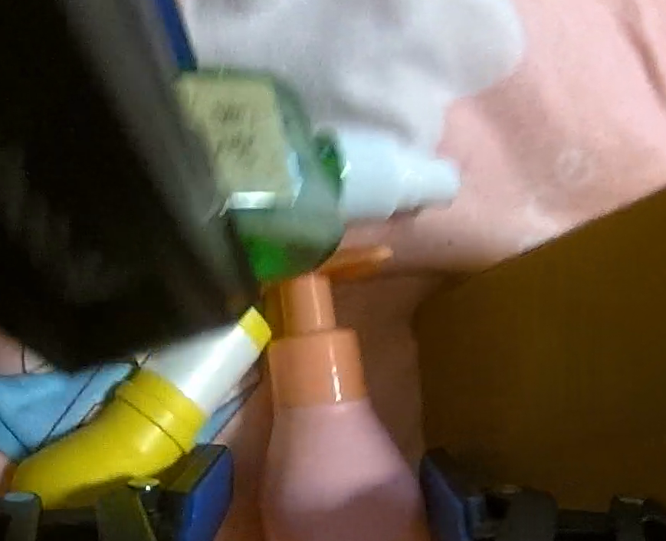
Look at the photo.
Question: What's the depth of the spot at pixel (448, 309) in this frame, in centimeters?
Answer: It's about 18.7 centimeters away.

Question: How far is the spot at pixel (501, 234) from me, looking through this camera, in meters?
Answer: Its depth is about 0.174 meters.

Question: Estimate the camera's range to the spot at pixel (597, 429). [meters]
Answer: Its depth is about 0.135 meters.

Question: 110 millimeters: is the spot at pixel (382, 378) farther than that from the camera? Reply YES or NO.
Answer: YES.

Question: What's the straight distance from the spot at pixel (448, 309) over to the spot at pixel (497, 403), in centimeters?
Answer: The distance is about 3.6 centimeters.

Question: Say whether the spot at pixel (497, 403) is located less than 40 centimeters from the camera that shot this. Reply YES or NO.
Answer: YES.

